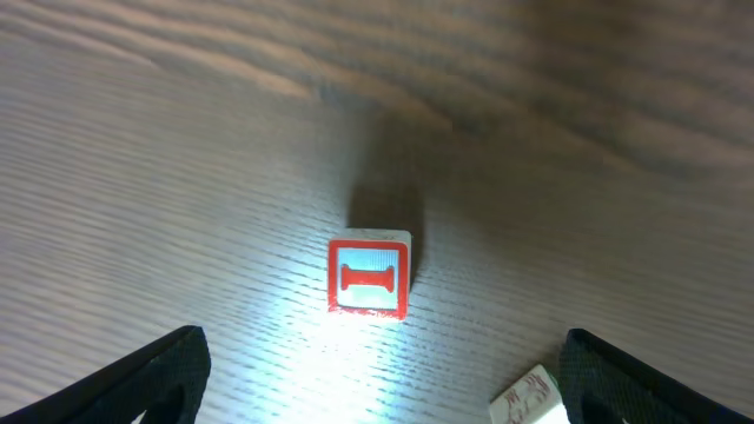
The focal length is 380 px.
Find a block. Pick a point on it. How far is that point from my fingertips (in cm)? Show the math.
Where the fingertips would meet: at (375, 347), depth ≈ 9.5 cm
Block: at (368, 252), depth ≈ 13.8 cm
Ahead = object depth - fingertip depth = 13.8 - 9.5 = 4.3 cm
Right of the fingertips ≈ -0.3 cm
Down from the fingertips ≈ -1.9 cm
Distance = √(ahead² + right² + down²) = √(4.3² + (-0.3)² + (-1.9)²) = 4.7 cm
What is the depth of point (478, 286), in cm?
16.5
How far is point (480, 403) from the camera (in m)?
0.169
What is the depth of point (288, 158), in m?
0.170
